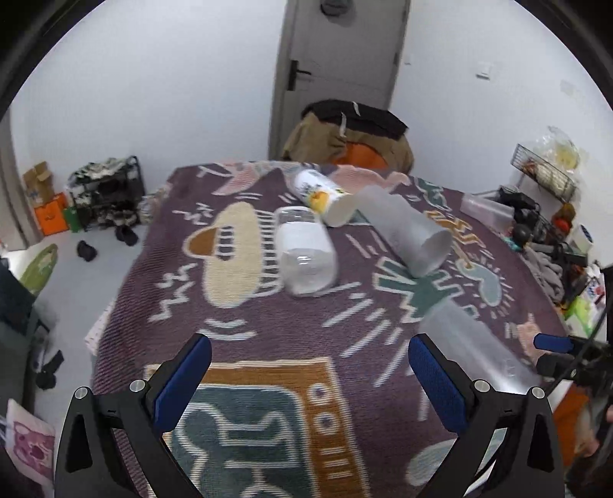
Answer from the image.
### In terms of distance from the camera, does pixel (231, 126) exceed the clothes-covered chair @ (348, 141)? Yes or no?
yes

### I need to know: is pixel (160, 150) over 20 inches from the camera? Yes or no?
yes

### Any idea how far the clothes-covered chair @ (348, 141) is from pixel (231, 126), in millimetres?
905 millimetres

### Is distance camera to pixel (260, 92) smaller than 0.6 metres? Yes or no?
no

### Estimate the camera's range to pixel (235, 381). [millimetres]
188 millimetres

